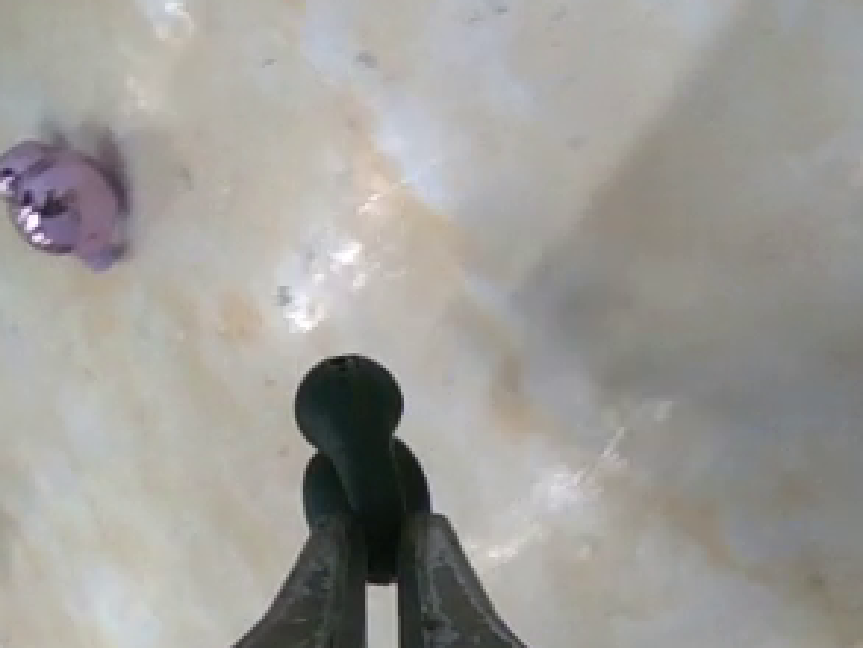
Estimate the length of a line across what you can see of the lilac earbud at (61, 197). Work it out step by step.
Actual size: about 1.8 cm
Edges: (44, 248), (78, 151)
Size in pixels = sqrt((78 - 44)^2 + (248 - 151)^2) = 103 px
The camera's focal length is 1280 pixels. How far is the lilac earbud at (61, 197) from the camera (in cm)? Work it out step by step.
Depth = focal length * actual size / size in pixels = 1280 * 1.8 / 103 = 22.4 cm
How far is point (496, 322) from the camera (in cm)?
16.9
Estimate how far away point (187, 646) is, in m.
0.279
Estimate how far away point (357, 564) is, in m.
0.126
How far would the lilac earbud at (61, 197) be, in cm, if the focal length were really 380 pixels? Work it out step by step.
Depth = focal length * actual size / size in pixels = 380 * 1.8 / 103 = 6.6 cm
